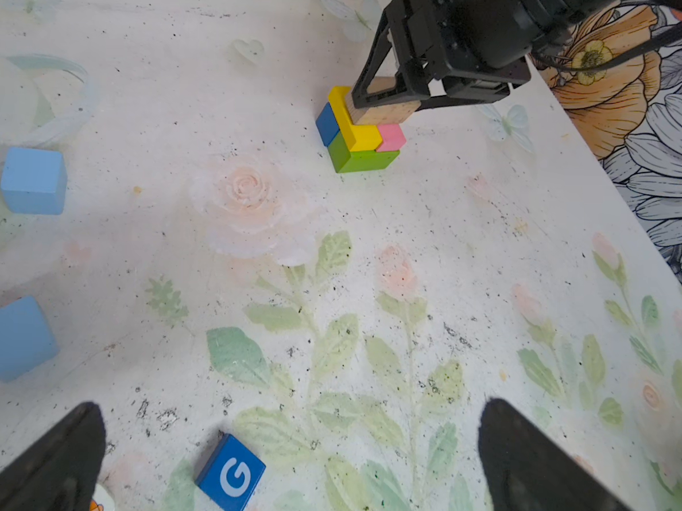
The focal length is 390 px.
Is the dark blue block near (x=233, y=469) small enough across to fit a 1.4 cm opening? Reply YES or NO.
NO
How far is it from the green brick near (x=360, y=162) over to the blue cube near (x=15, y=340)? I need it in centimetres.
28.8 cm
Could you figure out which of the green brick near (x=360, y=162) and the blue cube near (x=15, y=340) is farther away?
The green brick
